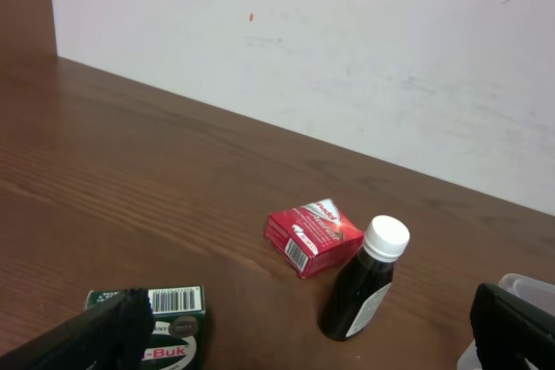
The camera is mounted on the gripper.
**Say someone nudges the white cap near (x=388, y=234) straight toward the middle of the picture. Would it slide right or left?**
left

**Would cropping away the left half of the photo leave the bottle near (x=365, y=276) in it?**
yes

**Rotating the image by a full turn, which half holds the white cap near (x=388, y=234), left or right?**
right

